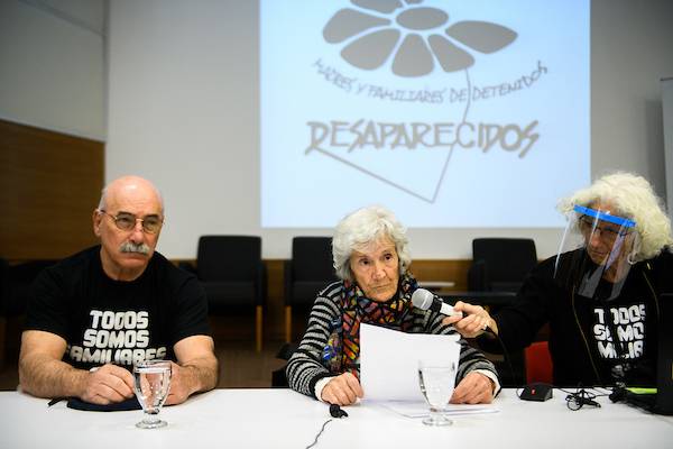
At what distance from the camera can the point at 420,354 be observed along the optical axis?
5.13 feet

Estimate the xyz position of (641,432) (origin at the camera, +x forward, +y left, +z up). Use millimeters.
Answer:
(1341, -658, -450)

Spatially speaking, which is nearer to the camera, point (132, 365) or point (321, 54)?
point (132, 365)

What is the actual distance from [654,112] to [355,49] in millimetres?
3084

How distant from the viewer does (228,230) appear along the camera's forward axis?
618 cm

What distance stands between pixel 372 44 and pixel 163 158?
236 centimetres

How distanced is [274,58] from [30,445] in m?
5.24

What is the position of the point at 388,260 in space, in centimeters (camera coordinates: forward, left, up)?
(201, -17, -12)

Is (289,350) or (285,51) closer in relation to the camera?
(289,350)

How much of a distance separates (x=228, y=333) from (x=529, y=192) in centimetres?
326

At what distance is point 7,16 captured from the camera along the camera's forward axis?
5160mm

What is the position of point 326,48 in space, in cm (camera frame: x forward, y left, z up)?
(600, 9, 170)

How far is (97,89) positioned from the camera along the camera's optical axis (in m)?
6.12

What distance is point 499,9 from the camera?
604cm

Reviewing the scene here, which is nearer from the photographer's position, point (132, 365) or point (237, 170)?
point (132, 365)

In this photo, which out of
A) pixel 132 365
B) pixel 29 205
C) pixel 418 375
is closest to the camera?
pixel 418 375

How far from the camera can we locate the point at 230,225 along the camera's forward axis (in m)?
6.18

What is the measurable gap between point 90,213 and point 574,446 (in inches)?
223

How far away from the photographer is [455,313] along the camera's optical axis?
170 cm

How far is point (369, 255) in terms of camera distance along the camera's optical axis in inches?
78.4

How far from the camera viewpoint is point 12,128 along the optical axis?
518cm

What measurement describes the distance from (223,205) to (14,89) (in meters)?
2.09

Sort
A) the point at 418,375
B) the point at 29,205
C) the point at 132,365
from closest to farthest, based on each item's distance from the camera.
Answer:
1. the point at 418,375
2. the point at 132,365
3. the point at 29,205
